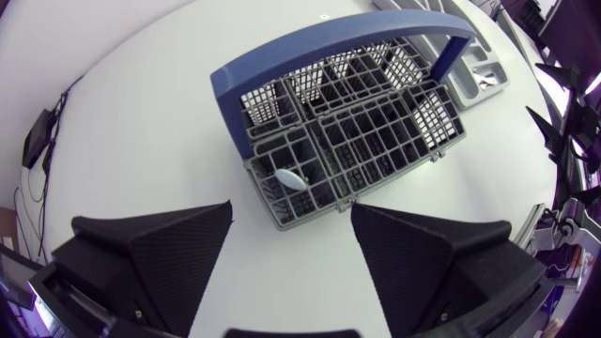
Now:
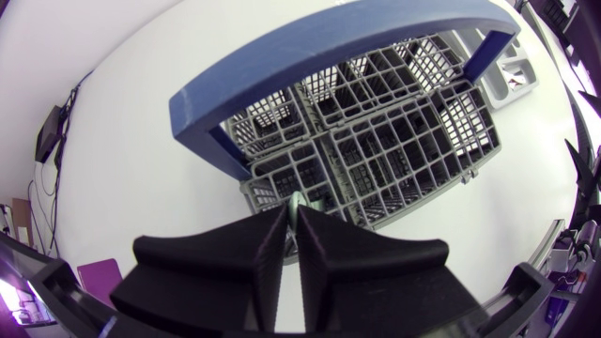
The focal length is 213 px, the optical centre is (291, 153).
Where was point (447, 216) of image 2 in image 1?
[424, 202]
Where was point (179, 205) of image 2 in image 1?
[175, 197]
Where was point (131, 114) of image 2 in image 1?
[126, 112]
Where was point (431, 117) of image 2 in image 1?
[401, 109]
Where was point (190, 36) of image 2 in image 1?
[185, 41]
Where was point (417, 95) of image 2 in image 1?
[389, 91]
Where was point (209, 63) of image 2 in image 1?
[204, 67]
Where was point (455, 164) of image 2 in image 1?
[424, 146]
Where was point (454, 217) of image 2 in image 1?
[430, 203]
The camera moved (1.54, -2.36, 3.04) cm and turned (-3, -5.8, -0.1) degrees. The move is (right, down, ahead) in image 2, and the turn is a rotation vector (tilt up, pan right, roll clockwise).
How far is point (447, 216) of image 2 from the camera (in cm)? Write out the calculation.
In image 1: (424, 202)
Lens distortion: too large to triangulate
Estimated depth ≈ 22.1 cm
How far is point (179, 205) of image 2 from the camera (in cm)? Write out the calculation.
In image 1: (175, 197)
Lens distortion: too large to triangulate
Estimated depth ≈ 27.0 cm
